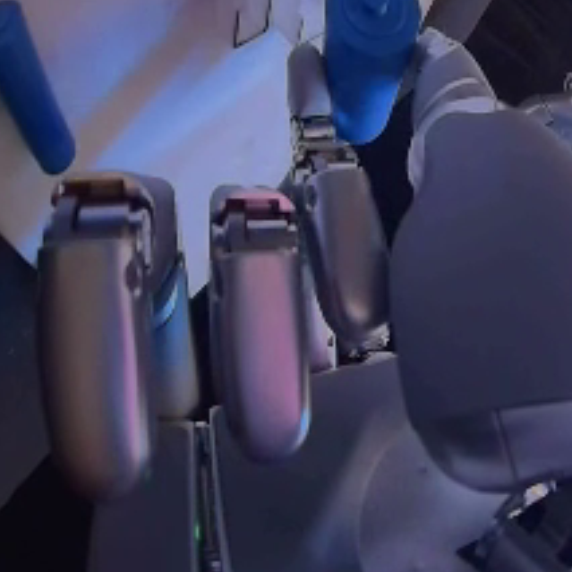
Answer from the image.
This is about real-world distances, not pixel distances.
measured distance point <280, 122> to point <312, 20> - 105 millimeters.
point <280, 122> or point <135, 87> farther away - Point <280, 122>.
point <232, 106> to point <277, 1> depth separation - 63 millimeters.
camera-to-point <95, 60> distance - 108 millimeters.
